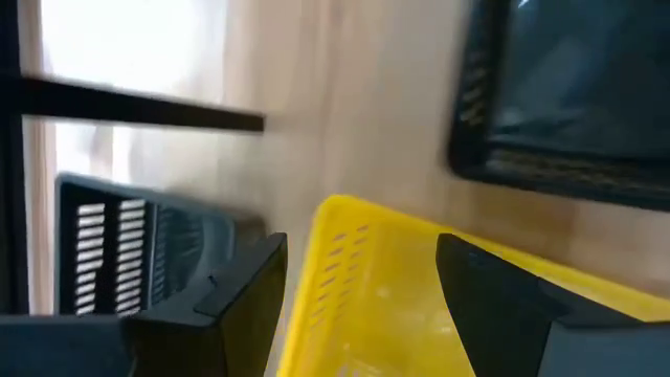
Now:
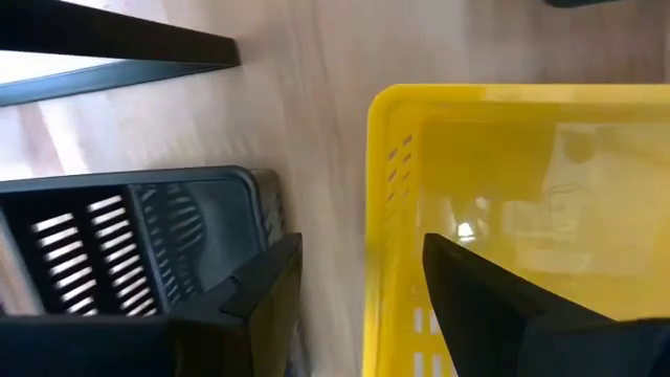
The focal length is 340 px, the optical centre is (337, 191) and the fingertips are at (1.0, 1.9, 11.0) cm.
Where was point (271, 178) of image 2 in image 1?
[257, 224]
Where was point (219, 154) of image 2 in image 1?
[227, 192]
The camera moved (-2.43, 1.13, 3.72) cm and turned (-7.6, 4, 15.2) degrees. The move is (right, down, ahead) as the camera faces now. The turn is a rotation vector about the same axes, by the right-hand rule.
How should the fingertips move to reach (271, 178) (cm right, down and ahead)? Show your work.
In image 1: (257, 224)
Lens distortion: small
Corrected for the turn = (257, 224) rotated by (7.6, -4, -15.2) degrees = (238, 203)
Shift in x = 238 - 271 = -33 px
Pixels from centre = 238 - 337 = -99 px
Depth = (focal length × move right - pixels from centre × move ahead) / shift = (340 × (-2.43) - (-99) × 3.72) / (-33) = (-826.2 - (-368.28)) / (-33) = -457.92 / (-33) = 13.9 cm
Right of the camera = (x - centre x) × depth / focal length = (271 - 337) × 13.9 / 340 = -2.7 cm
Down from the camera = (y - centre y) × depth / focal length = (178 - 191) × 13.9 / 340 = -0.5 cm
From the fingertips = (right, down, depth) - fingertips = (-2.7, -0.5, 13.9) - (1.0, 1.9, 11.0) = (-3.7, -2.4, 2.9) cm
Between the fingers? no
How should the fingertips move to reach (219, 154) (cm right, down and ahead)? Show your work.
In image 1: (227, 192)
Lens distortion: small
Corrected for the turn = (227, 192) rotated by (7.6, -4, -15.2) degrees = (198, 180)
Shift in y = 180 - 154 = 26 px
Pixels from centre = 180 - 191 = -11 px
Depth = (focal length × move down - pixels from centre × move ahead) / shift = (340 × 1.13 - (-11) × 3.72) / 26 = (384.2 - (-40.92)) / 26 = 425.12 / 26 = 16.4 cm
Right of the camera = (x - centre x) × depth / focal length = (219 - 337) × 16.4 / 340 = -5.7 cm
Down from the camera = (y - centre y) × depth / focal length = (154 - 191) × 16.4 / 340 = -1.8 cm
From the fingertips = (right, down, depth) - fingertips = (-5.7, -1.8, 16.4) - (1.0, 1.9, 11.0) = (-6.7, -3.7, 5.4) cm
Between the fingers? no
